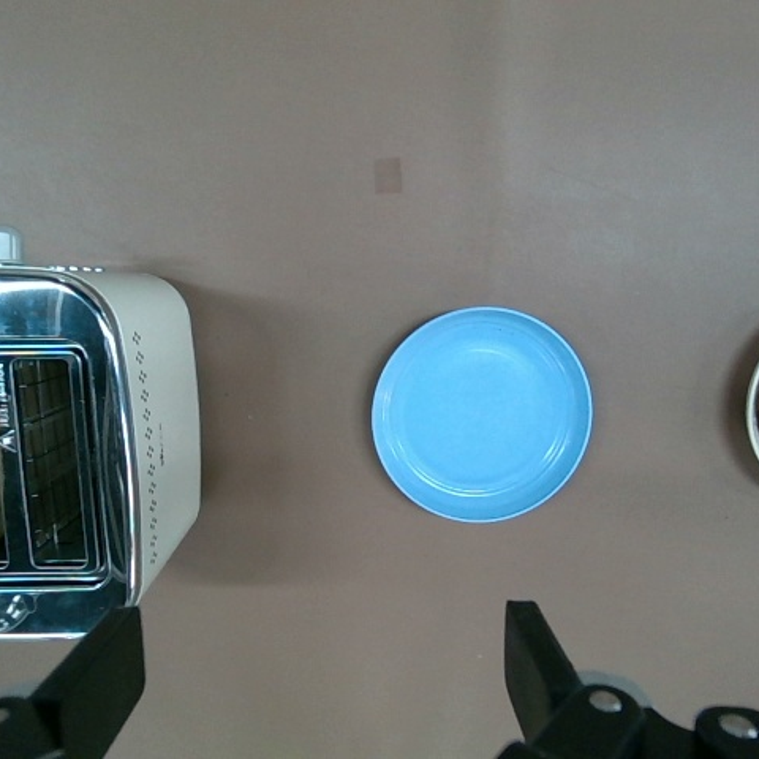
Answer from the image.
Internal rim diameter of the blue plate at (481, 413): 7.3 in
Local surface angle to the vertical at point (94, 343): 83 deg
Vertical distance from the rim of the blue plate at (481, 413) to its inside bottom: 0.6 in
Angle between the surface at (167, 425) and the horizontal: 90 deg
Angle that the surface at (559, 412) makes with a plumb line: 75 deg
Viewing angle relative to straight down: 9 deg
